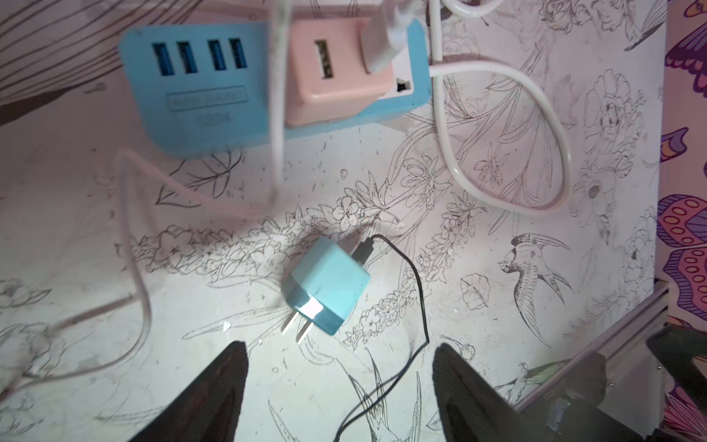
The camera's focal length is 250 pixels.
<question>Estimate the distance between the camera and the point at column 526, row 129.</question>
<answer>~24.3 centimetres.</answer>
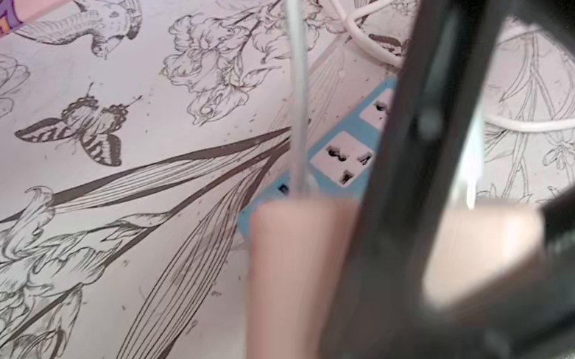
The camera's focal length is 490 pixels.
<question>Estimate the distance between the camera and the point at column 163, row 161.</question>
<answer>~41.2 centimetres.</answer>
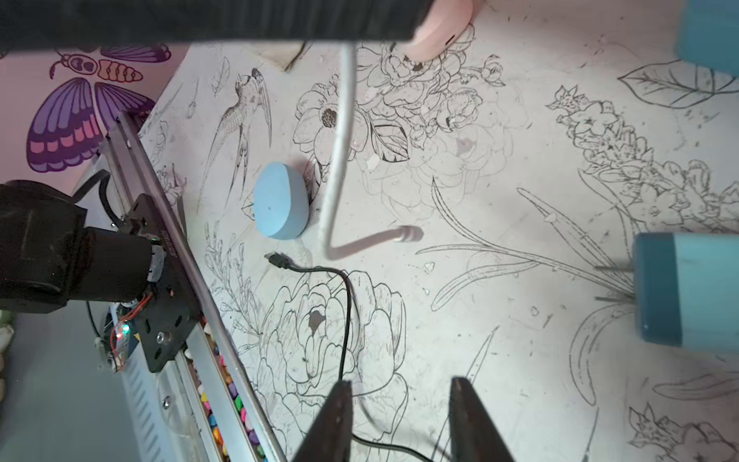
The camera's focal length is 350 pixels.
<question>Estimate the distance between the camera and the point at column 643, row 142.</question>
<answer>~16.3 centimetres.</answer>
